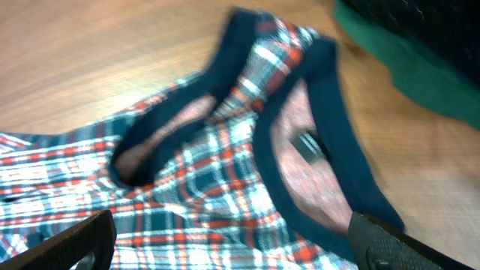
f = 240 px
Prompt: In this shot, which object is farther from the gripper's fingertips, the navy-trimmed armhole located at 367,201 or the green fabric located at 429,81?
Response: green fabric

Prompt: Can you tell me which way the gripper should slide sideways to line up with the plaid located at 199,220?
Response: left

Prompt: The plaid located at 199,220 is the goal: which vertical direction on screen gets the green fabric located at 429,81 there?
Response: down

